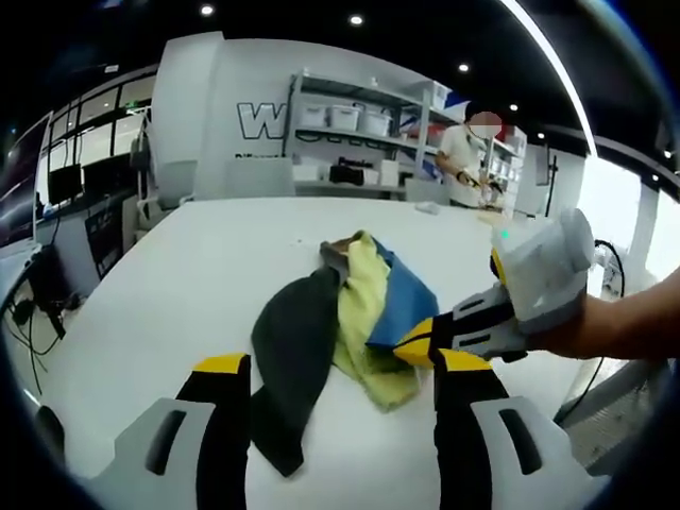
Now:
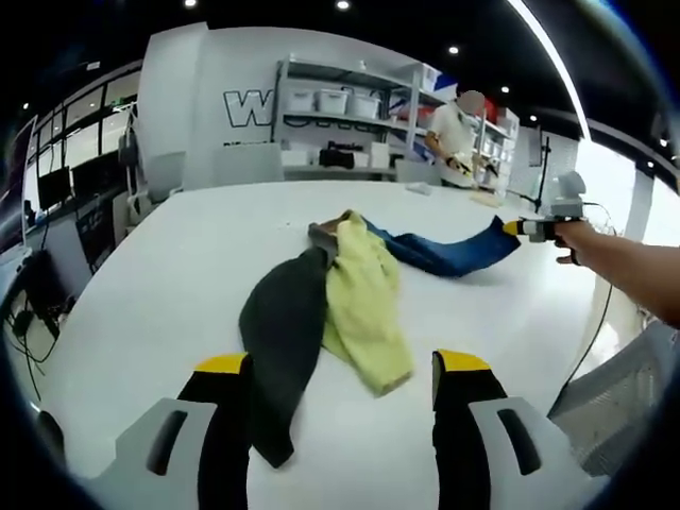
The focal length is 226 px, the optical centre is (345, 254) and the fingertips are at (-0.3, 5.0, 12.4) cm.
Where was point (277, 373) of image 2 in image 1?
[288, 388]
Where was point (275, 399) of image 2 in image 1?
[285, 410]
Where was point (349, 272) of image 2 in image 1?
[359, 293]
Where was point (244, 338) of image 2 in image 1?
[257, 353]
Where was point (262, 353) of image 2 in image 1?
[274, 368]
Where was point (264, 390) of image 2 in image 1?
[274, 403]
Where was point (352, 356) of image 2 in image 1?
[361, 375]
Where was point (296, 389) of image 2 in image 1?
[306, 403]
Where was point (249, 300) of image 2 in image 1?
[260, 316]
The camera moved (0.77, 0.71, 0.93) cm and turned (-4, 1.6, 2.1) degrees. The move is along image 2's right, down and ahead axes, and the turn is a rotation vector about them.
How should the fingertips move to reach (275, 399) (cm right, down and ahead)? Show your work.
Match in image 1: (285, 410)
Lens distortion: too large to triangulate
Estimated depth ≈ 14.8 cm
Right of the camera ≈ -5.6 cm
Down from the camera ≈ 11.6 cm
Offset = (right, down, depth) − fingertips = (-5.6, 11.6, 14.8) − (-0.3, 5.0, 12.4) = (-5.3, 6.6, 2.4) cm
Between the fingers? no
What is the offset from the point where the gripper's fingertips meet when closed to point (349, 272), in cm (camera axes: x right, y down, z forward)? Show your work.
Match in image 1: (359, 293)
Lens distortion: small
Without the rotation = (359, 293) rotated by (4, -1.6, -2.1) degrees = (354, 276)
Shift in x = 354 − 349 = 5 px, too small to triangulate
Estimated depth ≈ 28.7 cm
Right of the camera = (x − centre x) × depth / focal length = (349 − 345) × 28.7 / 226 = 0.5 cm
Down from the camera = (y − centre y) × depth / focal length = (272 − 254) × 28.7 / 226 = 2.3 cm
Offset = (right, down, depth) − fingertips = (0.5, 2.3, 28.7) − (-0.3, 5.0, 12.4) = (0.8, -2.7, 16.3) cm
Between the fingers? no
